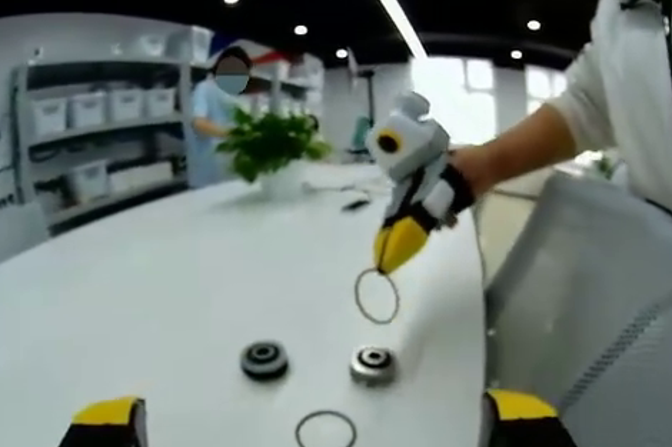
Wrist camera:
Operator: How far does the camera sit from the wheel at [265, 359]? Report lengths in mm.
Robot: 252
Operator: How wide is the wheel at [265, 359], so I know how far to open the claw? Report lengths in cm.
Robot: 4.2
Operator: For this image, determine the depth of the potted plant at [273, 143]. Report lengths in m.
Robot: 0.869
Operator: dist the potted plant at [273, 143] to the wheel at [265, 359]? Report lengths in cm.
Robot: 75.9
